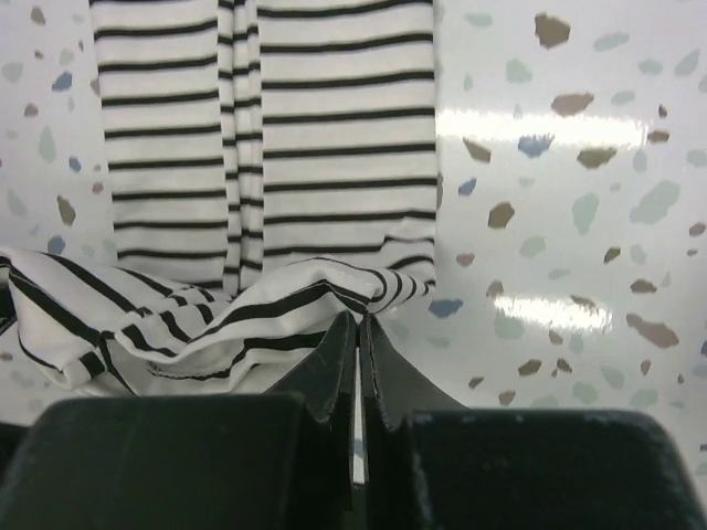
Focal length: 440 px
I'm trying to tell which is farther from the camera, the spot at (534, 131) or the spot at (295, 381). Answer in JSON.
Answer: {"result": "spot at (534, 131)"}
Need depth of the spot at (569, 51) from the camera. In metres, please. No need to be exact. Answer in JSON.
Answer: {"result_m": 0.22}
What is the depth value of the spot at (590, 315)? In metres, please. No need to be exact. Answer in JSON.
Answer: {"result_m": 0.24}
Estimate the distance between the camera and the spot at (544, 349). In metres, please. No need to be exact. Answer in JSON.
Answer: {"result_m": 0.25}
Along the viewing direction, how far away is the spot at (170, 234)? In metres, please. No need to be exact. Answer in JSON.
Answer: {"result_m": 0.27}
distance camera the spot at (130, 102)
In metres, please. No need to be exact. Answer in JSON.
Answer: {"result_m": 0.26}
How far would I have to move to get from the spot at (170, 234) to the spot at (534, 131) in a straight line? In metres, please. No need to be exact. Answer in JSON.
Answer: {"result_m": 0.22}
